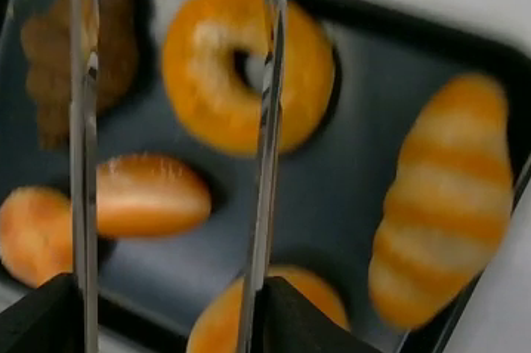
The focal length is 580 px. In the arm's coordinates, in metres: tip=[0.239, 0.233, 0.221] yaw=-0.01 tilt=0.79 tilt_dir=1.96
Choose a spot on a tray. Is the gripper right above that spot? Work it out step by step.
Tray: pixel (342, 158)
Going straight down, the gripper lands at: (310, 194)
Offset right in the picture: about 0.018 m
Offset up in the picture: about 0.021 m
Picture right, in the arm's axes = (cos(yaw), sin(yaw)) = (cos(-0.01), sin(-0.01)) = (1.000, -0.010)
Picture up, in the arm's axes = (-sin(yaw), cos(yaw)) = (0.010, 1.000)
Move = offset right * picture right + offset up * picture up = 0.018 * (1.000, -0.010) + 0.021 * (0.010, 1.000) = (0.018, 0.021) m
New position = tip + move = (0.239, 0.233) + (0.018, 0.021) = (0.257, 0.254) m
Distance to move = sqrt(0.018^2 + 0.021^2) = 0.028 m
Lined up (within 0.02 m)? 0.028 >= 0.02, so no
